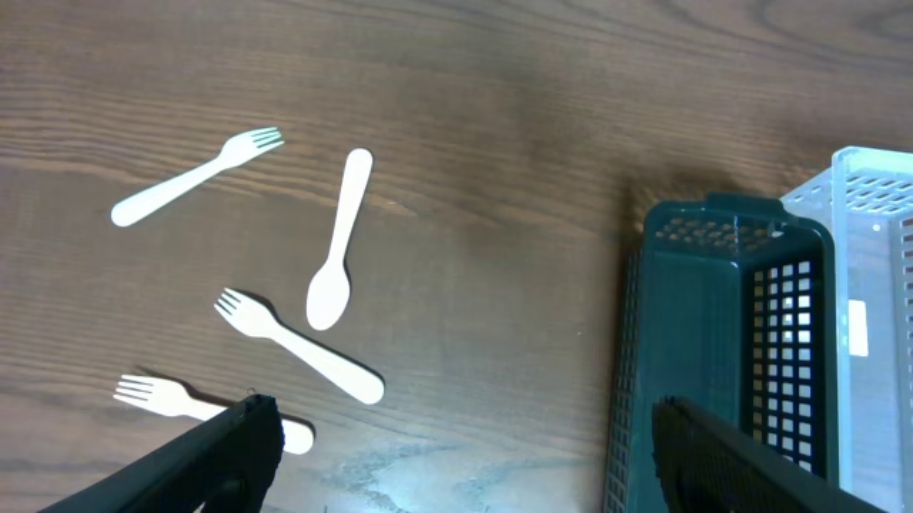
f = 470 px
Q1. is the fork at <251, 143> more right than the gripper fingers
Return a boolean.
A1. False

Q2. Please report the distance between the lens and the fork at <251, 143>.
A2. 415 mm.

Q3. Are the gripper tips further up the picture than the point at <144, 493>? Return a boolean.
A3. True.

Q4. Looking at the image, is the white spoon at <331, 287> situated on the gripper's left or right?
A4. Left.

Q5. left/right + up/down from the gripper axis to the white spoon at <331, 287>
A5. 108 mm to the left; 122 mm down.

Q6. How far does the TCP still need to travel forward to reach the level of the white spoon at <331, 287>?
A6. 268 mm.

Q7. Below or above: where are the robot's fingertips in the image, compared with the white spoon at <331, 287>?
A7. Below.

